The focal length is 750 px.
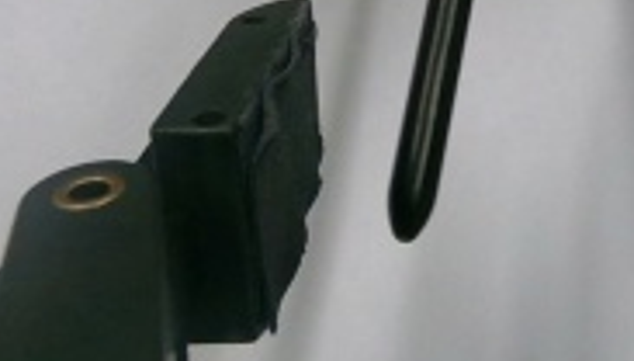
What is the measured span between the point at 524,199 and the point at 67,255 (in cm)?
14.0

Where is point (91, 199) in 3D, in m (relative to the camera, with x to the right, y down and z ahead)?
(-0.022, 0.002, 0.081)

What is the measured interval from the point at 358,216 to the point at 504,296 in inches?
1.61

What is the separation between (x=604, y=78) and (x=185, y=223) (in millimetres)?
167

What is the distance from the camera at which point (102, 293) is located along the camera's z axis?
0.222 feet

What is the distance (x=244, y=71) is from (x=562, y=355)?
112mm

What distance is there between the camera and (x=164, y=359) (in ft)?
0.20

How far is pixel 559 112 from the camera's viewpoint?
0.21m

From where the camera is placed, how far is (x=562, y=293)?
175 millimetres

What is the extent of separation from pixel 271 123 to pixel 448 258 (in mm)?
105

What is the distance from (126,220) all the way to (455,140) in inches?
5.50

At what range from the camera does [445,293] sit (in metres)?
0.18

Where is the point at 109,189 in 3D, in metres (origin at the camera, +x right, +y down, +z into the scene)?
(-0.021, 0.001, 0.082)

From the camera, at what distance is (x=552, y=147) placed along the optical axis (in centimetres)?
20.0

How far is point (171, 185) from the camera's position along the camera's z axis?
0.270 ft

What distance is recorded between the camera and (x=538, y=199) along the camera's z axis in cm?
19.1

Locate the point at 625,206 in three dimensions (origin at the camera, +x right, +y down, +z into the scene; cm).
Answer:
(8.0, 0.7, 18.7)

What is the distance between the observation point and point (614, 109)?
0.21 metres
